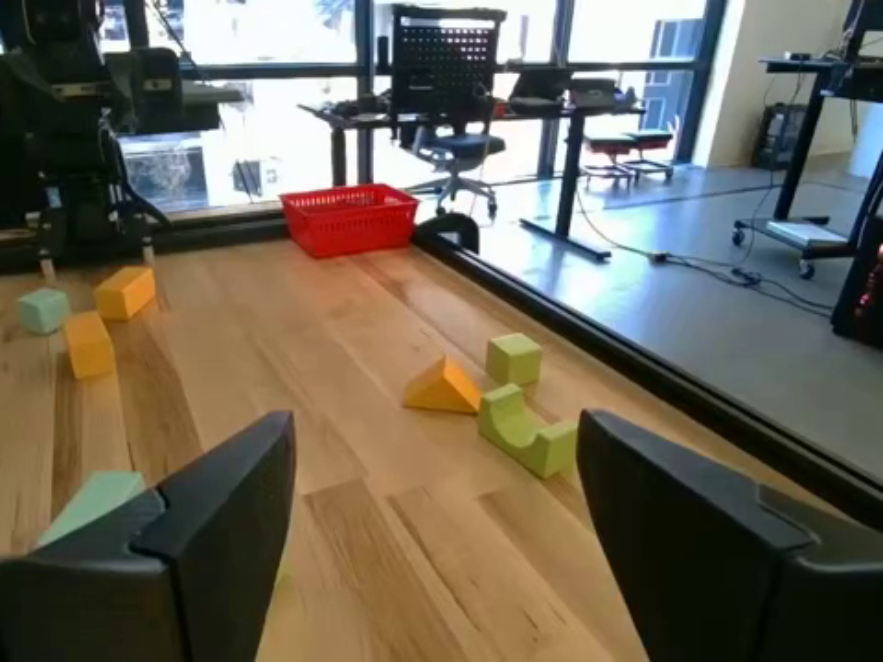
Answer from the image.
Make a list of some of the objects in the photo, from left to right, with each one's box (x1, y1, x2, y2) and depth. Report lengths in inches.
green cube block: [18, 289, 72, 335]; 20.5 in
orange block: [64, 311, 114, 379]; 18.1 in
orange block: [94, 267, 156, 320]; 21.7 in
red plastic basket: [280, 184, 418, 257]; 28.0 in
black standing desk: [300, 105, 644, 261]; 141.1 in
black office chair: [390, 6, 506, 217]; 94.8 in
orange triangle block: [405, 357, 480, 414]; 16.6 in
light green block: [478, 384, 578, 478]; 15.4 in
green cube block: [486, 333, 541, 384]; 17.5 in
black computer tower: [752, 103, 808, 171]; 211.8 in

